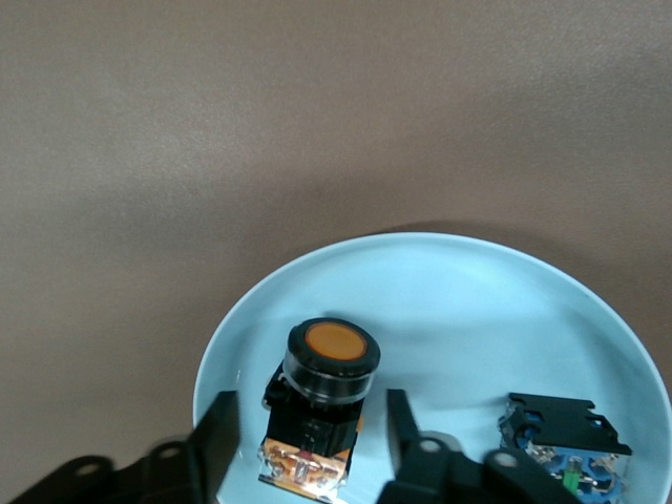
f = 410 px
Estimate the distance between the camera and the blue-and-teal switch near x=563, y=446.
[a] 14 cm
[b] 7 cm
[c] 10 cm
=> a
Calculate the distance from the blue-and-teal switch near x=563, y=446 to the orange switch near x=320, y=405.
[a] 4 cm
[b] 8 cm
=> b
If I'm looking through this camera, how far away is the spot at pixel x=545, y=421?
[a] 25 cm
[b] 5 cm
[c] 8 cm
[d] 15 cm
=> d
